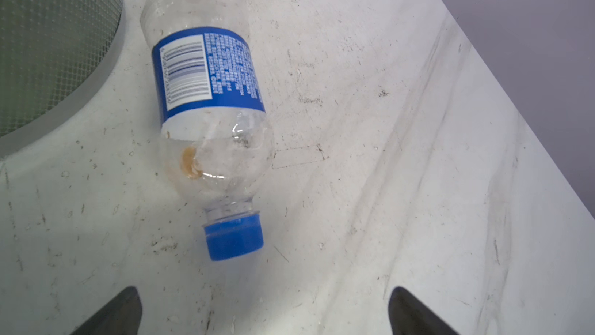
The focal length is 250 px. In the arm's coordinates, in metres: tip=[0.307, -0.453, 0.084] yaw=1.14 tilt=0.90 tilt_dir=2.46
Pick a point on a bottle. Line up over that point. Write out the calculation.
Bottle: at (216, 140)
Going straight down, the gripper lands at: (234, 292)
Offset right in the image ~ -0.021 m
Offset up in the image ~ 0.068 m
Image right, in the arm's axes = (cos(yaw), sin(yaw)) = (cos(1.14), sin(1.14)) = (0.418, 0.909)
Image up, in the arm's axes = (-sin(yaw), cos(yaw)) = (-0.909, 0.418)
Move = offset right * image right + offset up * image up = -0.021 * (0.418, 0.909) + 0.068 * (-0.909, 0.418) = (-0.071, 0.009) m
Goal = tip + move = (0.307, -0.453) + (-0.071, 0.009) = (0.236, -0.444) m
Distance to move = sqrt((-0.071)**2 + 0.009**2) = 0.072 m
Lined up already (within 0.02 m)? 0.072 >= 0.02, so no
